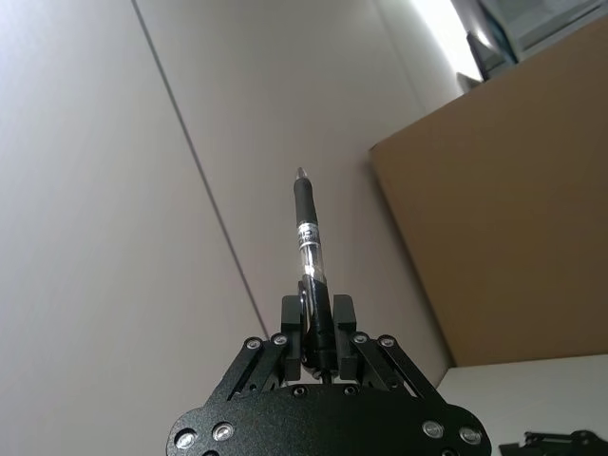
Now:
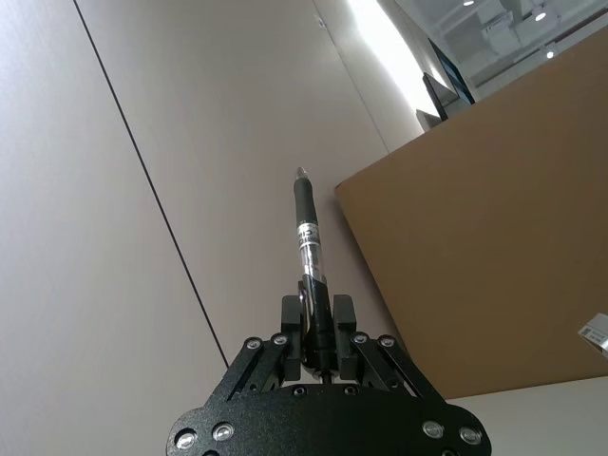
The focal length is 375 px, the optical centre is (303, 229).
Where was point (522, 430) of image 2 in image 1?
[551, 401]
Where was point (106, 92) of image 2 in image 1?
[145, 44]
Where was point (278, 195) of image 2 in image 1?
[313, 155]
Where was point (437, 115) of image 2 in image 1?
[479, 79]
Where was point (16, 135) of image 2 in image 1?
[60, 84]
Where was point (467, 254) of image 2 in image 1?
[506, 222]
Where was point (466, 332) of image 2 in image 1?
[499, 301]
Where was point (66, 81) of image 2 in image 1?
[106, 31]
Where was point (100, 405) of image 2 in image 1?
[141, 346]
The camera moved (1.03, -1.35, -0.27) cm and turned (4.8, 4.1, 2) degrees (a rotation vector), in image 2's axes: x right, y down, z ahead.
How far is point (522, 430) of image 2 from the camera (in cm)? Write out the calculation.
Same point in image 1: (551, 401)
Lens distortion: small
With the camera's turn undone = (551, 401) rotated by (-4.8, -4.1, -2) degrees = (530, 423)
Disparity in x = 530 - 522 = 8 px, too small to triangulate
Estimated depth ~ 58.1 cm
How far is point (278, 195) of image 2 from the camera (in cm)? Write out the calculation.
Same point in image 1: (313, 155)
Lens distortion: small
With the camera's turn undone = (313, 155) rotated by (-4.8, -4.1, -2) degrees = (284, 187)
Disparity in y = 187 - 195 = -8 px, too small to triangulate
Estimated depth ~ 72.8 cm
